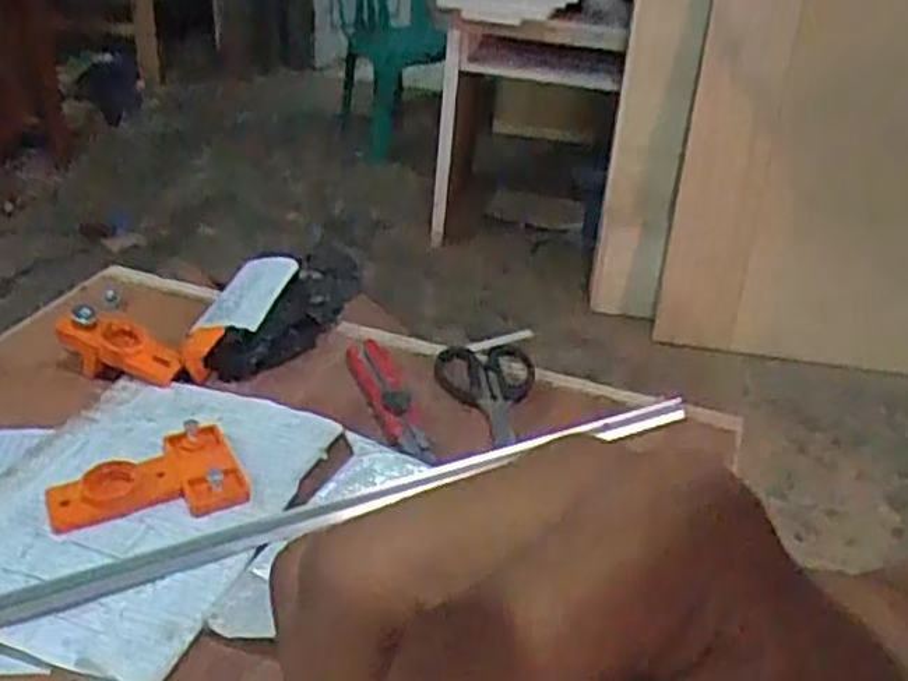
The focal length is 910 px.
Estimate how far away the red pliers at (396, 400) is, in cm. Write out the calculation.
Edge pixels: (360, 341), (425, 461)
Actual size across the line of sight: about 10.4 cm
Size in the image = sqrt((425 - 360)^2 + (461 - 341)^2) = 136 px
Depth = focal length * actual size / size in the image = 910 * 10.4 / 136 = 69.6 cm
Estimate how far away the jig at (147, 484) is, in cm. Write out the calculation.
Edge pixels: (48, 520), (237, 458)
Actual size across the line of sight: about 12.8 cm
Size in the image = sqrt((237 - 48)^2 + (520 - 458)^2) = 199 px
Depth = focal length * actual size / size in the image = 910 * 12.8 / 199 = 58.5 cm
